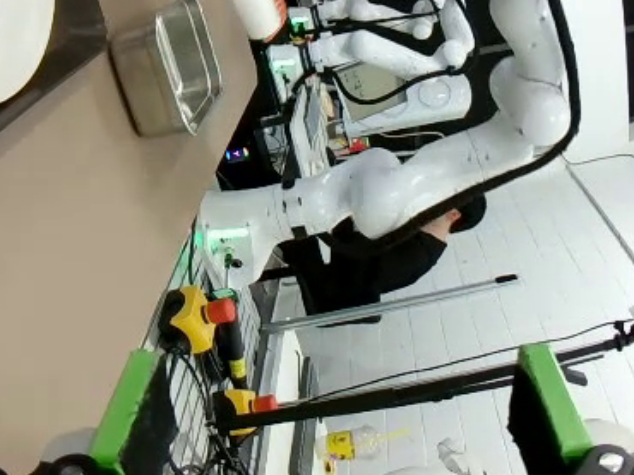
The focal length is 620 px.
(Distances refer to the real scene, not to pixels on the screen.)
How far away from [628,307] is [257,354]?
2860 millimetres

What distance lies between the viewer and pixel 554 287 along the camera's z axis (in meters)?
3.795

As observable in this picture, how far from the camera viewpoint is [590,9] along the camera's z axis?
4242 millimetres

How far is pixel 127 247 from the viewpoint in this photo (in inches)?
20.83

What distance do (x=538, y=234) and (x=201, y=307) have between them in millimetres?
3789

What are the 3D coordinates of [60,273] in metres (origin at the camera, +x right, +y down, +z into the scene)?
(-0.182, 0.028, 0.419)

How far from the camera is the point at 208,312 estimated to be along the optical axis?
3.035 ft

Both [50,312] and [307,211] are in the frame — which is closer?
[50,312]

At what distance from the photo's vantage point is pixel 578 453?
108mm

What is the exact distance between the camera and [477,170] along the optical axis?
1025 millimetres

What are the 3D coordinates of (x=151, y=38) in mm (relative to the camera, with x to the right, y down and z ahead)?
(-150, -177, 529)

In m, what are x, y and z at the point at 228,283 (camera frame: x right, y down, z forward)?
(-0.163, 0.087, 1.145)

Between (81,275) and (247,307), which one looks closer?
(81,275)

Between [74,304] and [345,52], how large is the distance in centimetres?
197.1

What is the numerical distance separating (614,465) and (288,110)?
7.197 feet

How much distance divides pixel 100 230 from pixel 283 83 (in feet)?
5.934

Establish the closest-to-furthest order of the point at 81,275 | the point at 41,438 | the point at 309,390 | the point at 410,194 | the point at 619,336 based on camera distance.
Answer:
the point at 41,438 < the point at 81,275 < the point at 619,336 < the point at 410,194 < the point at 309,390

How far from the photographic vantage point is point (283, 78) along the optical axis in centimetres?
220.6

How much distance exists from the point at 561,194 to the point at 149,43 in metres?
4.563

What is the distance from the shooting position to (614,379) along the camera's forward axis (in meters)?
3.010

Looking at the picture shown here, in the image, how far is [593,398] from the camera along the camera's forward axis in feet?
9.753

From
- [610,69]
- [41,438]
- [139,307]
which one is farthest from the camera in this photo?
[610,69]

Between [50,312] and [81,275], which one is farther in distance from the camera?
[81,275]
